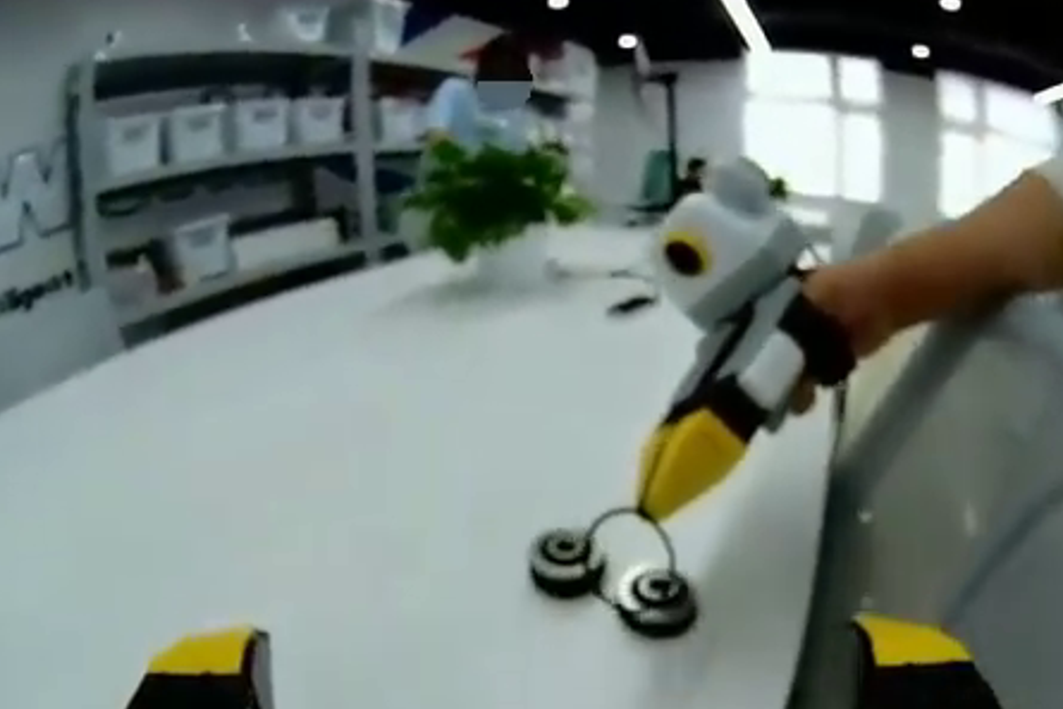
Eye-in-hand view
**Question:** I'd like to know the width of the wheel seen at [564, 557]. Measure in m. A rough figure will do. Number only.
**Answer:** 0.04

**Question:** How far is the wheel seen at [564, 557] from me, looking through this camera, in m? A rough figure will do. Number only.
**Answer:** 0.27

